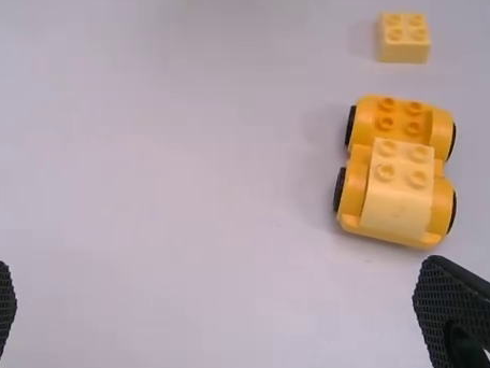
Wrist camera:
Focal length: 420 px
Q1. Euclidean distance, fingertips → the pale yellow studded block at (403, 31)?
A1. ~0.279m

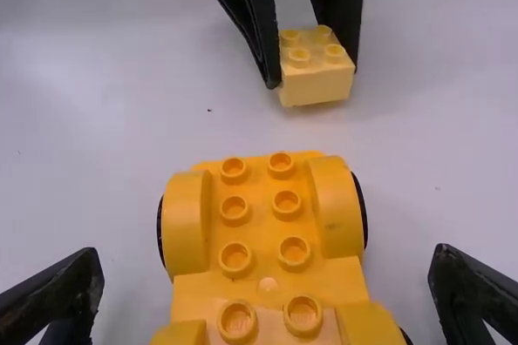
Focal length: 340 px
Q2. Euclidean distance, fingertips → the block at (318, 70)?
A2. ~0.090m

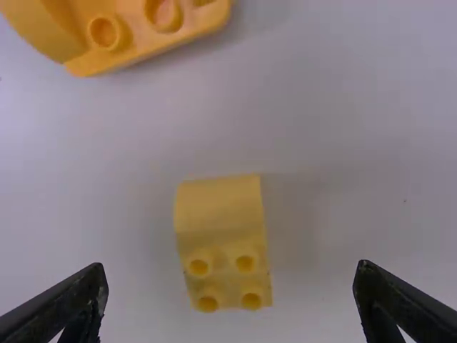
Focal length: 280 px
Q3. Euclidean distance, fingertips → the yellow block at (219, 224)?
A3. ~0.018m

